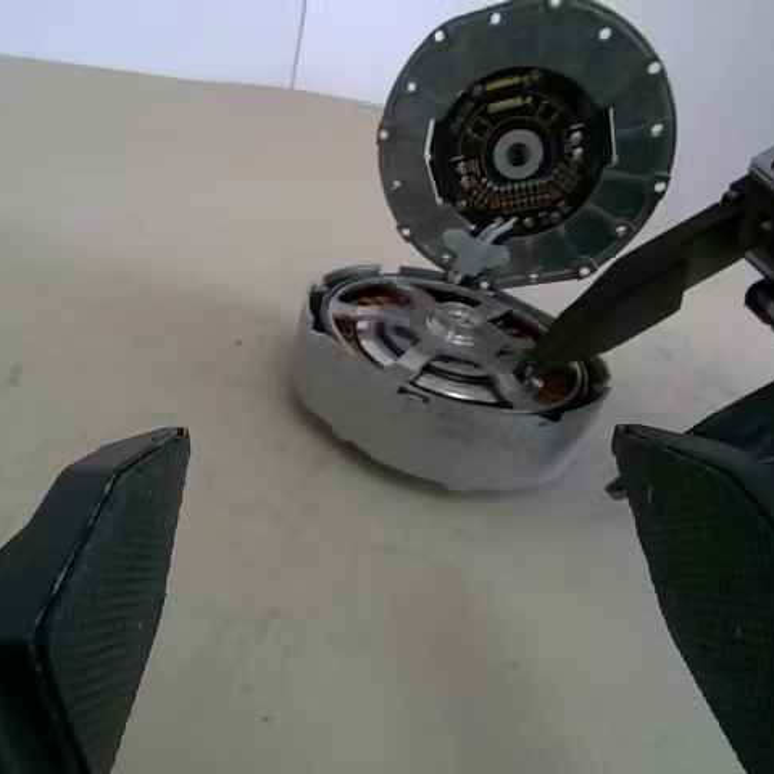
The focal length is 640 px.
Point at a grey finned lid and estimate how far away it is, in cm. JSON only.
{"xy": [555, 36], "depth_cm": 15.9}
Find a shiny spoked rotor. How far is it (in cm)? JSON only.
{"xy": [449, 339], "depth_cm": 19.4}
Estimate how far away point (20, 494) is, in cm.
15.4
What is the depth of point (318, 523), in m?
0.17
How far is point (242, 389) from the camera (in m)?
0.21
